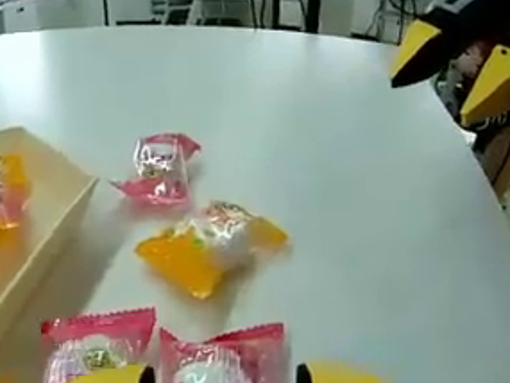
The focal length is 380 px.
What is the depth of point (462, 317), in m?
0.147
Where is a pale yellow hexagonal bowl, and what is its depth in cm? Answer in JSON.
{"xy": [59, 185], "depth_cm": 21.3}
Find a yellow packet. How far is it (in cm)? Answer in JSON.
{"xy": [219, 238], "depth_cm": 17.3}
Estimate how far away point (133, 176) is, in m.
0.228
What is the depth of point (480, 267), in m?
0.173
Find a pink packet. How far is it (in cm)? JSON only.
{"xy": [163, 156], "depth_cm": 23.7}
